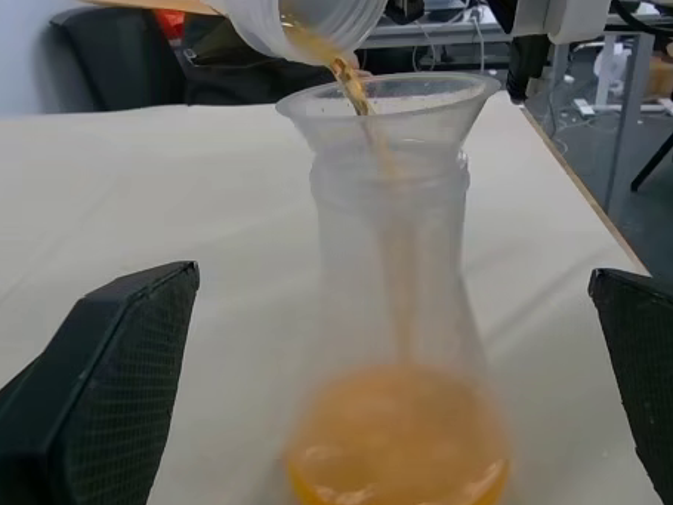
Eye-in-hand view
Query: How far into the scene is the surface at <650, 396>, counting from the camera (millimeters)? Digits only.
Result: 80
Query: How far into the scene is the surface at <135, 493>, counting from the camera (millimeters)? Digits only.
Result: 73
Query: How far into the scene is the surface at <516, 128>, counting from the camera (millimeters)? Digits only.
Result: 552
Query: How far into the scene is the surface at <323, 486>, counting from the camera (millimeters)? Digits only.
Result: 211
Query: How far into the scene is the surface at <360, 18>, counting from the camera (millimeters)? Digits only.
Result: 145
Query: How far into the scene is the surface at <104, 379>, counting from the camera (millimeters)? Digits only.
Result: 65
